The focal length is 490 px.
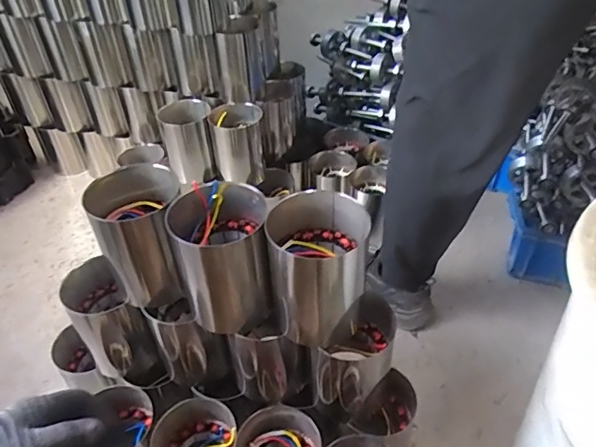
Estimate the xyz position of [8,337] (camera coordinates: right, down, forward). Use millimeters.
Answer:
(-616, 243, 1052)

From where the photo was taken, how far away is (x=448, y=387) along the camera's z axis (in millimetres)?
923

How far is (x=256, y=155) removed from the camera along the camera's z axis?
1192 millimetres

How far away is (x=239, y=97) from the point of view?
44.88 inches

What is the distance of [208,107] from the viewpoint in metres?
1.16

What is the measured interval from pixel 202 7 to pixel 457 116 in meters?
0.62

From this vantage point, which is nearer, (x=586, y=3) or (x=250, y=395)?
(x=586, y=3)

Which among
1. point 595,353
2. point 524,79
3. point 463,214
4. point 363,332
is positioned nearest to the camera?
point 595,353

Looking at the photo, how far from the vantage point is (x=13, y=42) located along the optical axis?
1.27m

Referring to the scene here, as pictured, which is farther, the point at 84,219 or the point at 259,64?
the point at 84,219

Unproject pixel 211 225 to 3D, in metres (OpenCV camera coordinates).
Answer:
(-0.116, 0.003, 0.665)

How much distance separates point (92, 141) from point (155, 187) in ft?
2.62

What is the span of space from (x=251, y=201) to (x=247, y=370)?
0.29m

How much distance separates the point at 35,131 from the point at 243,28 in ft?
2.28

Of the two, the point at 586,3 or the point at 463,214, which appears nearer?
the point at 586,3

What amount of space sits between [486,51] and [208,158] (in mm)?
725

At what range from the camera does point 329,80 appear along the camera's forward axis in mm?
1314

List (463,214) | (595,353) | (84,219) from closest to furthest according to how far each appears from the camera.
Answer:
(595,353) → (463,214) → (84,219)

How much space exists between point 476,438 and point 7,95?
147.2 centimetres

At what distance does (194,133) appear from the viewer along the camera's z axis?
1.11m

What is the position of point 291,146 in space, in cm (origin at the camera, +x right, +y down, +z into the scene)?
(-1.7, -20.4, 130.0)

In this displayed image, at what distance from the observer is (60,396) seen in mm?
425

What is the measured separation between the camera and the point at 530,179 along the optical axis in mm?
1009
